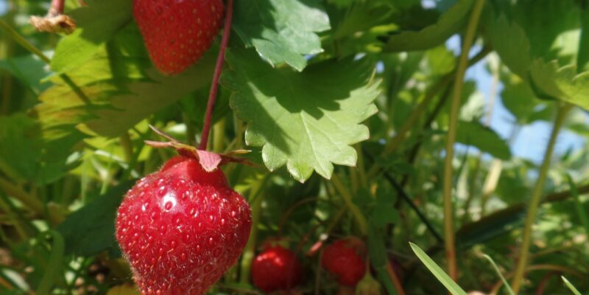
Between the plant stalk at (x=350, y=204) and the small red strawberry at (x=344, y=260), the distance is 2.3 cm.
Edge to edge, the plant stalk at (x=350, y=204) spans 0.3 cm.
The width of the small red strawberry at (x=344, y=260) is 1.9 cm.
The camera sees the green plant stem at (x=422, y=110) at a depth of 40.3 cm.
